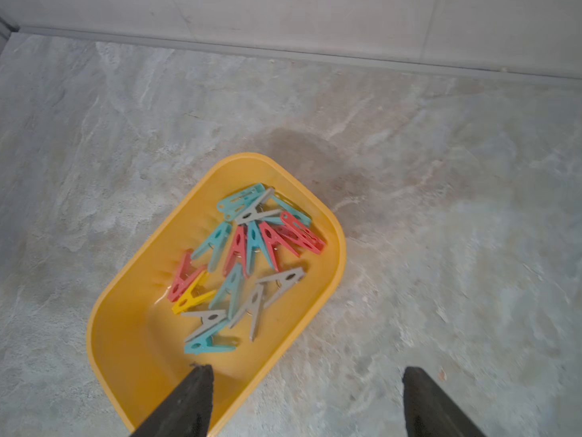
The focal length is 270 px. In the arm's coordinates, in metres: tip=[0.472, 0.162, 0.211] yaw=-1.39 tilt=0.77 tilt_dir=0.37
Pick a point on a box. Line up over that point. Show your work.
Box: pixel (129, 343)
Going straight down, the gripper lands at: (342, 332)
Gap right in the image ≈ -0.232 m
Gap up in the image ≈ -0.014 m
Image right, in the arm's axes = (cos(yaw), sin(yaw)) = (cos(-1.39), sin(-1.39)) = (0.180, -0.984)
Image up, in the arm's axes = (-sin(yaw), cos(yaw)) = (0.984, 0.180)
Move = gap right × image right + gap up × image up = -0.232 × (0.180, -0.984) + (-0.014) × (0.984, 0.180) = (-0.056, 0.226) m
New position = tip + move = (0.472, 0.162) + (-0.056, 0.226) = (0.416, 0.388) m
Distance to move = √((-0.056)² + 0.226²) = 0.233 m
Lined up before the move (within 0.02 m)? 0.233 ≥ 0.02, so no
